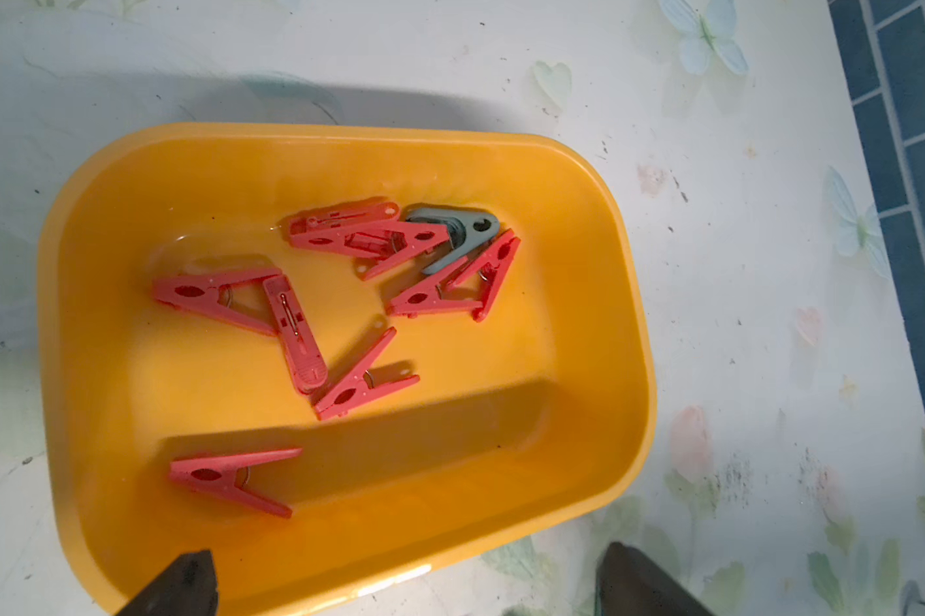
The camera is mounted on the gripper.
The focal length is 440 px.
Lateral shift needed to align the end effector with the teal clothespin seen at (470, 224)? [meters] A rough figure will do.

Right by 0.04 m.

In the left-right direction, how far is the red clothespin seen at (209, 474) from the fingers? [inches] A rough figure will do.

Left by 3 in.

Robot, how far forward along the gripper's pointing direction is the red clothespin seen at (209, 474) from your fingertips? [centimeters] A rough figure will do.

8 cm.

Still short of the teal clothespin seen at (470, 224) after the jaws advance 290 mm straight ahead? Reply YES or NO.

NO.

